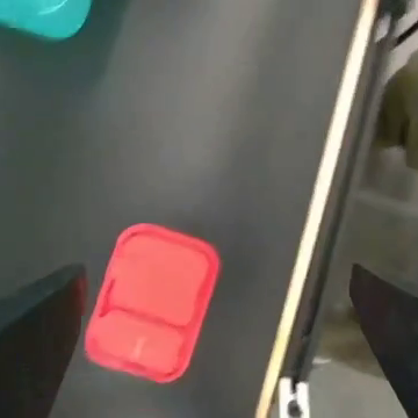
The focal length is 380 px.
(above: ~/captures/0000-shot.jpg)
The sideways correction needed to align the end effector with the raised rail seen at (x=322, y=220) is 8.3 centimeters right.
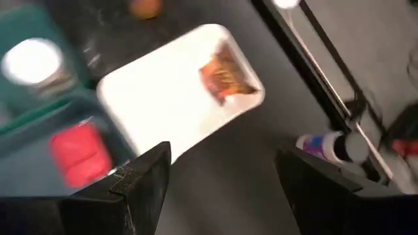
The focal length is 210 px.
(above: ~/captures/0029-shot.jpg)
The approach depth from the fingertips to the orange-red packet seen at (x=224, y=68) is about 19.4 centimeters.
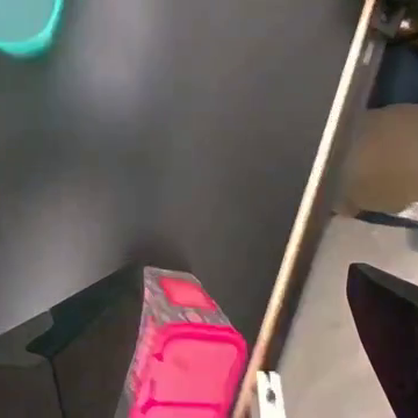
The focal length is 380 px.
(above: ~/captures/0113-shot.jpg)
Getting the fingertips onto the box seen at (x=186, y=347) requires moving 2.3 centimeters left, 6.2 centimeters down and 4.4 centimeters forward.
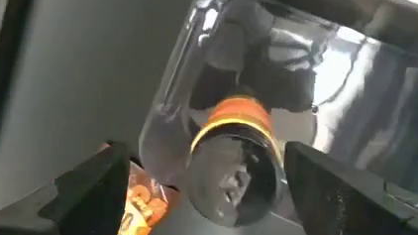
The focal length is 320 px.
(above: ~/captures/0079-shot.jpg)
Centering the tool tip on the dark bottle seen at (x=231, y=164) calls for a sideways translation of 1.2 centimeters right.
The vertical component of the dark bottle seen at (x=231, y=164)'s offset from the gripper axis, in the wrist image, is 1.9 centimeters down.
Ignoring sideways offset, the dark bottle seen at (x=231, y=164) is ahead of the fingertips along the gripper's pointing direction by 2.5 centimeters.
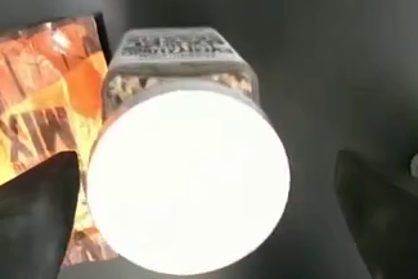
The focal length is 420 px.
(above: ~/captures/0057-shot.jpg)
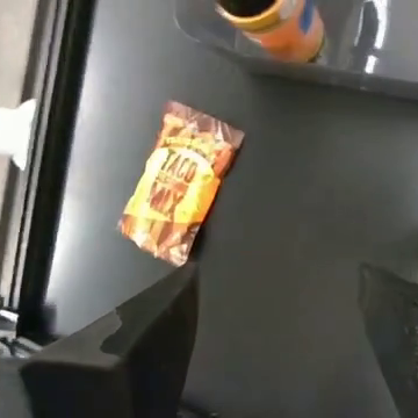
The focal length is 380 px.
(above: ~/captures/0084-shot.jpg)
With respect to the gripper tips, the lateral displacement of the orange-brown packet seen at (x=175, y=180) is 6.8 centimeters left.
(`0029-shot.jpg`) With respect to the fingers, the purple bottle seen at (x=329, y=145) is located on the right.
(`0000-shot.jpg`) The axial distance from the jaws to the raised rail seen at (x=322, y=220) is 14.6 centimeters.
